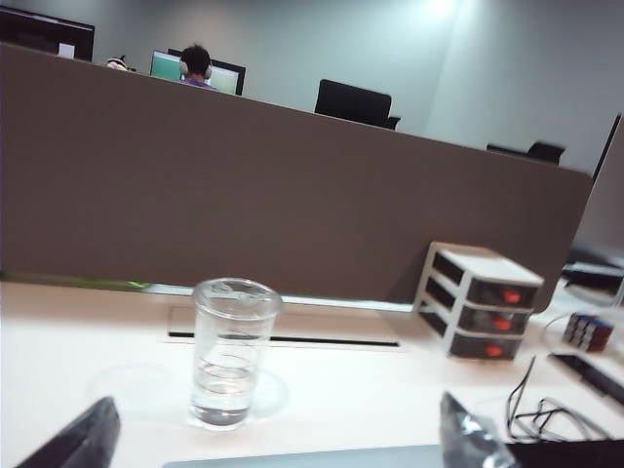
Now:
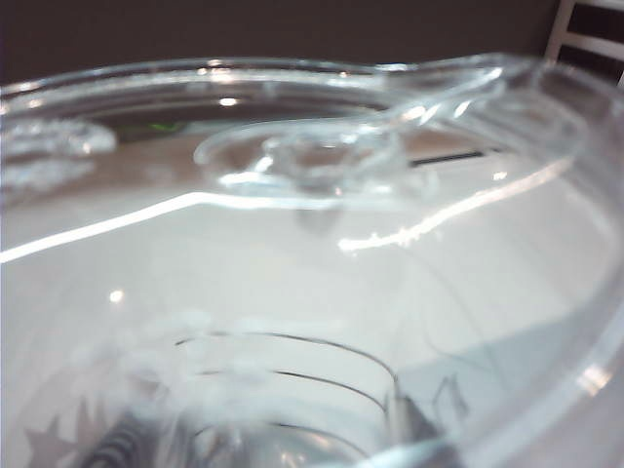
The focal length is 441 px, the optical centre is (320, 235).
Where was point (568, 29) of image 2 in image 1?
[433, 266]
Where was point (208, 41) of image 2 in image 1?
[181, 237]
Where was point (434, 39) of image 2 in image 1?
[336, 256]
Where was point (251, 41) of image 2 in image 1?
[209, 240]
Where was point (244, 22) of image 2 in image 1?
[206, 230]
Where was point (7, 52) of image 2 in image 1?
[59, 225]
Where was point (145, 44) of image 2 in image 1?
[142, 233]
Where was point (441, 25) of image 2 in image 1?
[341, 249]
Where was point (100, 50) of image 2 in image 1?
[114, 232]
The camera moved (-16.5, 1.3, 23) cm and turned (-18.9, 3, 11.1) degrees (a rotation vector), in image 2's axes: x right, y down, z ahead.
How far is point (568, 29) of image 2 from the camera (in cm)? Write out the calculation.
In image 1: (433, 266)
Lens distortion: small
Without the rotation = (433, 266) rotated by (18.9, -3, -11.1) degrees = (402, 98)
Parallax in x = 402 - 568 = -166 px
Pixels from centre = 402 - 320 = 82 px
Depth = (focal length · move right - pixels from centre · move ahead) / parallax = (441 · (-16.5) - 82 · 23) / (-166) = (-7276.5 - 1886) / (-166) = -9162.5 / (-166) = 55.2 cm
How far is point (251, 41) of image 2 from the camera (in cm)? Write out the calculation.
In image 1: (209, 240)
Lens distortion: small
Without the rotation = (209, 240) rotated by (18.9, -3, -11.1) degrees = (167, 115)
Parallax in x = 167 - 251 = -84 px
Pixels from centre = 167 - 320 = -153 px
Depth = (focal length · move right - pixels from centre · move ahead) / parallax = (441 · (-16.5) - (-153) · 23) / (-84) = (-7276.5 - (-3519)) / (-84) = -3757.5 / (-84) = 44.7 cm
